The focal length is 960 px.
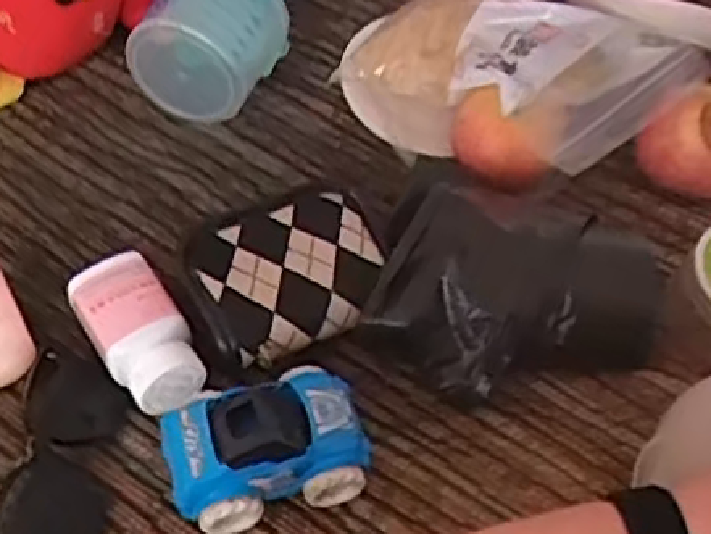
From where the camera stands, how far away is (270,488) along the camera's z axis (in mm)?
493

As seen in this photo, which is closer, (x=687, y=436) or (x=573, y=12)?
(x=687, y=436)

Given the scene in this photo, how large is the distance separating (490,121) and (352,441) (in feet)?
0.813

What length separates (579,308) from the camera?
57.6 centimetres

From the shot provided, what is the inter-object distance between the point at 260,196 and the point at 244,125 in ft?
0.230

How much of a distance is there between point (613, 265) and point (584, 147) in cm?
11.1

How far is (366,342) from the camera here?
57.9 cm

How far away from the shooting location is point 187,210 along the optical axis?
647 mm

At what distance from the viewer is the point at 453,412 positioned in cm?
56.2

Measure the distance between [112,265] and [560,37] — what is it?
337 millimetres

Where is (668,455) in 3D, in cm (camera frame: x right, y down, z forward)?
(14.9, 9.0, 46.5)

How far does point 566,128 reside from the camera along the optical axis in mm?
654

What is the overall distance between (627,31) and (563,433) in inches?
11.37

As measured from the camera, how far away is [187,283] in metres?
0.554

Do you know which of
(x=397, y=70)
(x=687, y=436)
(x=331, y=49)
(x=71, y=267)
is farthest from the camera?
(x=331, y=49)

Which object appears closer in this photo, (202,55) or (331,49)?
(202,55)

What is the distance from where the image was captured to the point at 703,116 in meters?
0.662

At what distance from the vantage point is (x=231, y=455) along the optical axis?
485 mm

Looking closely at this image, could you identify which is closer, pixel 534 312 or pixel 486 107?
pixel 534 312

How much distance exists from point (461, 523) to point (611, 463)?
0.105 m

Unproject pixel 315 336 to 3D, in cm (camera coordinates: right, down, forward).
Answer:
(-2.4, 4.1, 56.8)

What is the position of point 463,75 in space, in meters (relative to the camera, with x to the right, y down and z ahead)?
(0.072, -0.129, 0.646)

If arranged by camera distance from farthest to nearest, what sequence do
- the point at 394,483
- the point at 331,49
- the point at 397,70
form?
the point at 331,49 → the point at 397,70 → the point at 394,483
